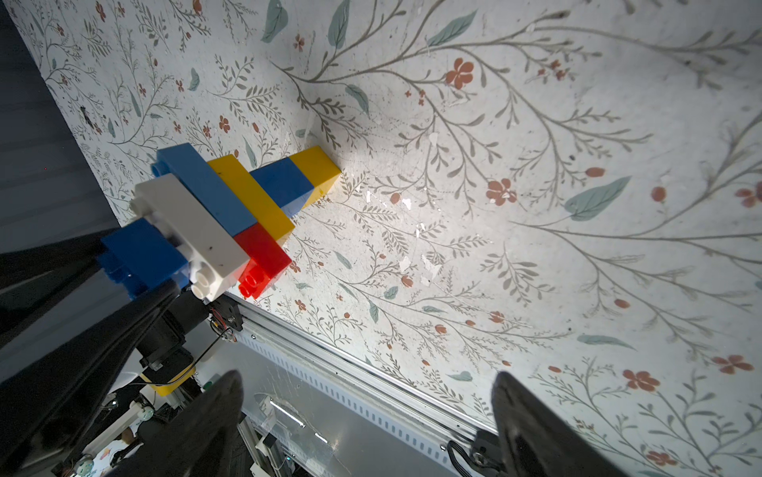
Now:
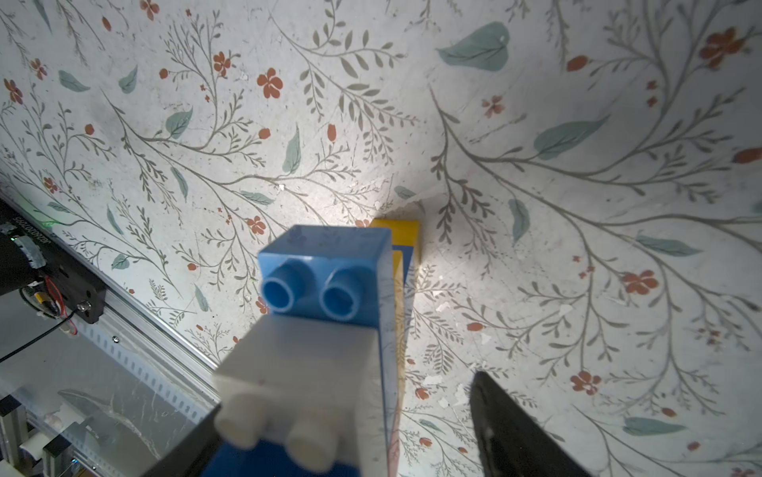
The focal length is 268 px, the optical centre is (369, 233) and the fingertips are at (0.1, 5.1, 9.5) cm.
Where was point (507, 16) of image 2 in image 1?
out of view
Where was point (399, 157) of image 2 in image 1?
[285, 113]
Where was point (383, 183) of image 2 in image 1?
[289, 136]
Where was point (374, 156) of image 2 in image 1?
[276, 123]
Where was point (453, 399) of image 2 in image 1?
[428, 273]
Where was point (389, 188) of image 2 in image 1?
[293, 136]
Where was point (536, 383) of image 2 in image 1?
[468, 218]
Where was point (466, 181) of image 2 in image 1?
[319, 98]
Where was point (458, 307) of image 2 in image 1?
[375, 190]
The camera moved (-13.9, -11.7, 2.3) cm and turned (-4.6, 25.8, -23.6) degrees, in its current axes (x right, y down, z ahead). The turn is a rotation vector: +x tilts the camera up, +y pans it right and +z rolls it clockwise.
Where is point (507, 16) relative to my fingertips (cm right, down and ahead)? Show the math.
In image 1: out of view, so can't triangulate
Estimated depth ≈ 12.7 cm
Right of the camera ≈ 6.6 cm
Down from the camera ≈ -9.6 cm
From the fingertips = (right, down, depth) − fingertips = (6.6, -9.6, 12.7) − (0.1, 5.1, 9.5) = (6.5, -14.7, 3.2) cm
If I closed now, would that point be between the fingertips? no
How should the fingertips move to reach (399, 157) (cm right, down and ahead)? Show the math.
In image 1: (285, 113)
Lens distortion: small
With the camera's turn undone = (285, 113) rotated by (4.6, -25.8, 23.6) degrees = (201, -8)
Shift in x = 201 − 399 = -198 px
Pixels from centre = 201 − 369 = -168 px
Depth = (focal length × move right − pixels from centre × move ahead) / shift = (268 × (-13.9) − (-168) × 2.3) / (-198) = (-3725.2 − (-386.4)) / (-198) = -3338.8 / (-198) = 16.9 cm
Right of the camera ≈ 1.9 cm
Down from the camera ≈ -4.5 cm
From the fingertips = (right, down, depth) − fingertips = (1.9, -4.5, 16.9) − (0.1, 5.1, 9.5) = (1.8, -9.6, 7.4) cm
If I closed now, would that point be between the fingertips? no
